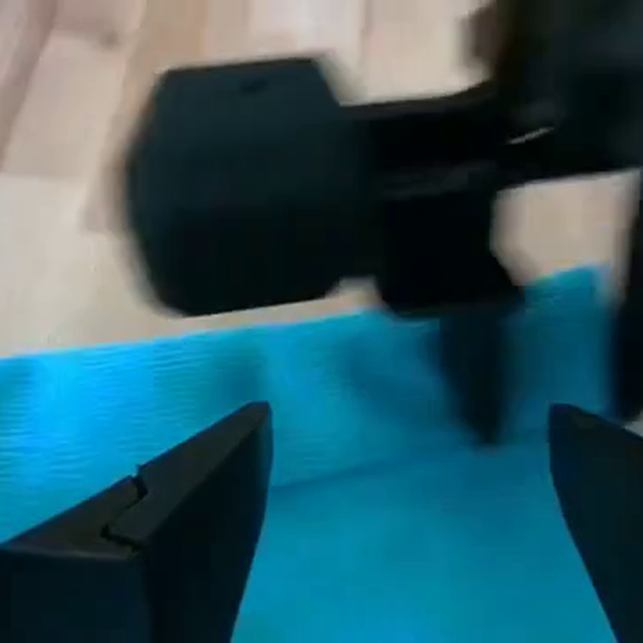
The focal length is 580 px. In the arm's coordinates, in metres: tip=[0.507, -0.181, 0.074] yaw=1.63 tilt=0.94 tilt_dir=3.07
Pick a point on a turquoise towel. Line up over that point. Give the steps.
Turquoise towel: pixel (418, 551)
Going straight down, the gripper lands at: (362, 506)
Gap right in the image ≈ 0.014 m
Gap up in the image ≈ -0.010 m
Image right, in the arm's axes = (cos(yaw), sin(yaw)) = (cos(1.63), sin(1.63)) = (-0.059, 0.998)
Image up, in the arm's axes = (-sin(yaw), cos(yaw)) = (-0.998, -0.059)
Move = gap right * image right + gap up * image up = 0.014 * (-0.059, 0.998) + (-0.010) * (-0.998, -0.059) = (0.009, 0.015) m
New position = tip + move = (0.507, -0.181) + (0.009, 0.015) = (0.516, -0.166) m
Distance to move = sqrt(0.009^2 + 0.015^2) = 0.017 m
Lined up already (within 0.02 m)? 0.017 < 0.02, so yes
